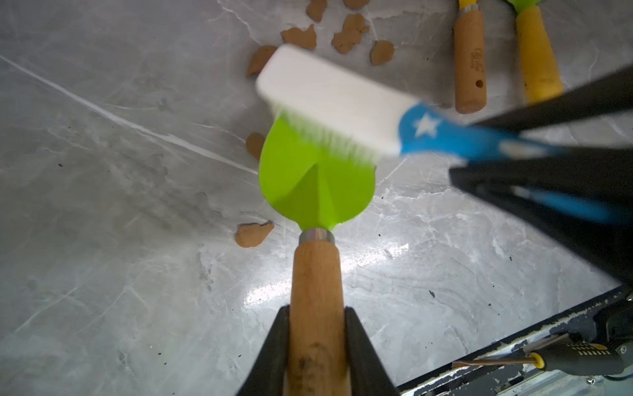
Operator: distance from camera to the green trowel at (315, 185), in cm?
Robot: Roughly 12.6 cm from the viewpoint.
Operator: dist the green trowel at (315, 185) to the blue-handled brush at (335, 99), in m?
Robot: Straight line: 0.044 m.
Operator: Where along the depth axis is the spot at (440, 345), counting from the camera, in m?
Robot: Looks like 0.230 m.
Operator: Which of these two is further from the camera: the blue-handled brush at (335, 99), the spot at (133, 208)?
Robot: The spot at (133, 208), it's more distant.
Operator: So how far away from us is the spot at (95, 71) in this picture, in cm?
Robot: It's 16.0 cm away.
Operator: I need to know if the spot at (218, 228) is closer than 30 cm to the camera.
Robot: Yep
